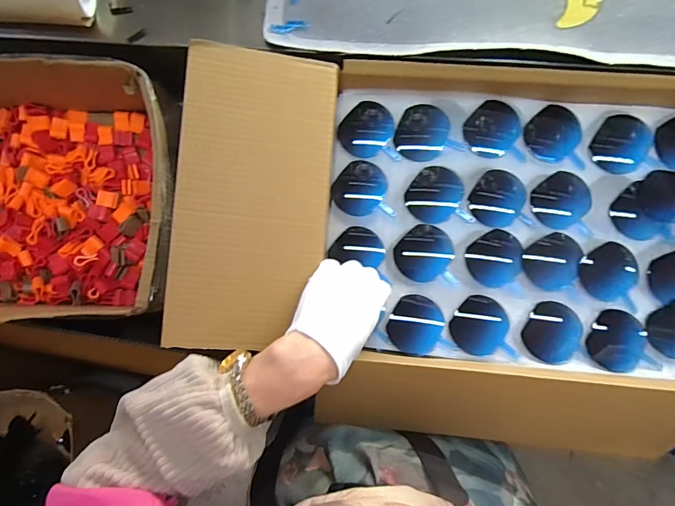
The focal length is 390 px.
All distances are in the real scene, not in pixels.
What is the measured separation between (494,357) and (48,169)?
605mm

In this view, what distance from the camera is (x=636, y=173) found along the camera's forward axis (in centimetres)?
46.2

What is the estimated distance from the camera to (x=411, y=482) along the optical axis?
0.360 metres

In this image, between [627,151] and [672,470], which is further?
[672,470]

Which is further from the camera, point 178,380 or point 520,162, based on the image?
point 520,162

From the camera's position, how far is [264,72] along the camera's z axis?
38.1 centimetres

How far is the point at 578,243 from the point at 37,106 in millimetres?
694

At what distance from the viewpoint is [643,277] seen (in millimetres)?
456

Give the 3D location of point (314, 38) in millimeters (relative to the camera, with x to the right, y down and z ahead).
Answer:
(-25, -225, 411)

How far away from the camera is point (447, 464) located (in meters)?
0.401

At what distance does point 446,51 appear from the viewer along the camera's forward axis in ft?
1.351

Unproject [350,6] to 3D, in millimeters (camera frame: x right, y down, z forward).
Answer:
(12, -260, 418)

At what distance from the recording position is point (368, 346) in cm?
43.3

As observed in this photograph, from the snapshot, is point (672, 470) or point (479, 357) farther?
point (672, 470)

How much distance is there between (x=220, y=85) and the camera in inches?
14.31

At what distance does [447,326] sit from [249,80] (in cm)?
32.7

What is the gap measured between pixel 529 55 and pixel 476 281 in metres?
0.232

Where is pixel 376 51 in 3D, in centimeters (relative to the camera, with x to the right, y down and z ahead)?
(3.9, -21.0, 41.5)

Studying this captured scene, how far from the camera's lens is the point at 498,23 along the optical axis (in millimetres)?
415

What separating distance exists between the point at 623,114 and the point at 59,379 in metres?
1.330

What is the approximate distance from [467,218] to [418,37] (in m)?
0.197

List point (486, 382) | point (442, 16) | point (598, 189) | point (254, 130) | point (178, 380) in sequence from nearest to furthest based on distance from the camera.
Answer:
point (178, 380) < point (254, 130) < point (442, 16) < point (598, 189) < point (486, 382)

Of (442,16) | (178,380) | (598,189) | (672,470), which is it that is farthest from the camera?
(672,470)
